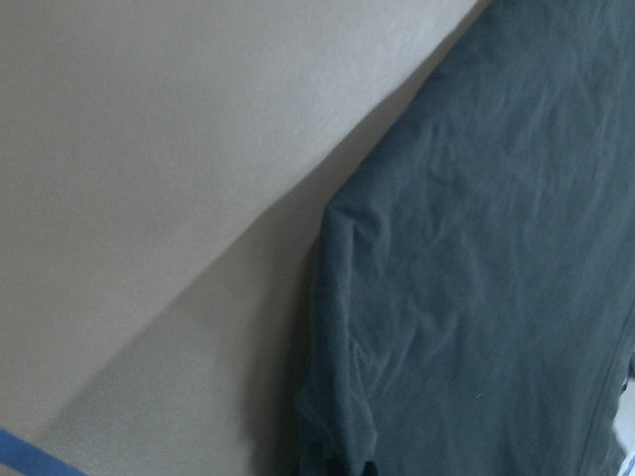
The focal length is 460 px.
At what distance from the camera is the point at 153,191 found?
0.178 meters

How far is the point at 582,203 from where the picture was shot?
1.122ft

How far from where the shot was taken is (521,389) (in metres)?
0.339

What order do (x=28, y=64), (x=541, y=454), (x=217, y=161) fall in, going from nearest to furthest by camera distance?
(x=28, y=64)
(x=217, y=161)
(x=541, y=454)

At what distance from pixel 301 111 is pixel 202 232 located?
7.0 centimetres

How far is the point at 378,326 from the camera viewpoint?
23.9 cm

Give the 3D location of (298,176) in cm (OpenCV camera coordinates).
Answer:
(-0.9, -3.0, 21.1)

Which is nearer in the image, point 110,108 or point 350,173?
point 110,108

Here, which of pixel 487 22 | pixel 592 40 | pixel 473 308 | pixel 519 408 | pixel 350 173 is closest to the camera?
pixel 350 173

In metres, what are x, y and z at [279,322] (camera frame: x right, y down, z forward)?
(-0.018, 0.039, 0.217)

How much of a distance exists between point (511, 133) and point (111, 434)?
26.1 cm

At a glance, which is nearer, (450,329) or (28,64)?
(28,64)

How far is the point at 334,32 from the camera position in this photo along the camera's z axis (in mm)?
210

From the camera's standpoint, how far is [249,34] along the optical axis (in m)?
0.188

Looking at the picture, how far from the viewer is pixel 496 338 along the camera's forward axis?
0.307m

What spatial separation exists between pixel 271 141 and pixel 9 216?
0.334ft

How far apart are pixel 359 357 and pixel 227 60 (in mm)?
149

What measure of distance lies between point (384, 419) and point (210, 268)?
137mm

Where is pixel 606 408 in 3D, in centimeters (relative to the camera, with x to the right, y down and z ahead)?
(25.8, 15.0, 41.1)

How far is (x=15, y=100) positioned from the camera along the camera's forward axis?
0.149 m

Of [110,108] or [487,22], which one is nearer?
[110,108]

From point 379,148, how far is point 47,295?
0.157m

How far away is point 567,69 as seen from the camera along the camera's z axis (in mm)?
302
